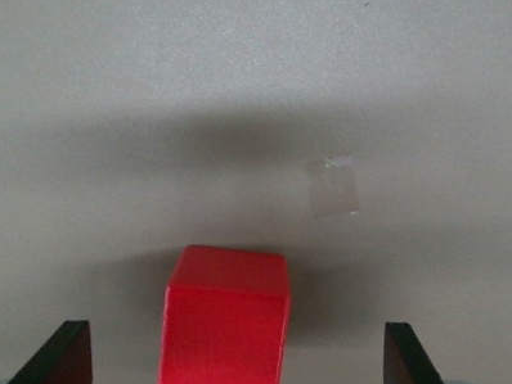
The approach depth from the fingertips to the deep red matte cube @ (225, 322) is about 32 millimetres.
